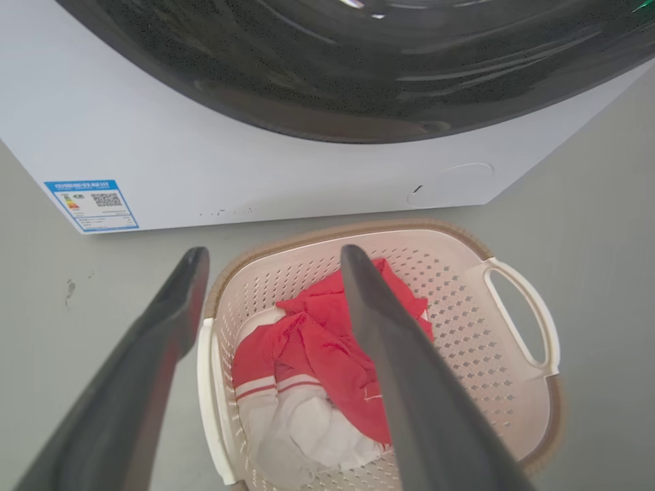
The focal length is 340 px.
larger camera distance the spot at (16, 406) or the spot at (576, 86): The spot at (16, 406).
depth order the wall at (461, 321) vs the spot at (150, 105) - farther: The wall at (461, 321).
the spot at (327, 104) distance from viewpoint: 25.8 centimetres.
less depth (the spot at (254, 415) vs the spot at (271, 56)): The spot at (271, 56).
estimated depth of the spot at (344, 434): 35.2 centimetres.
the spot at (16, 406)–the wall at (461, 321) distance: 52.9 centimetres.
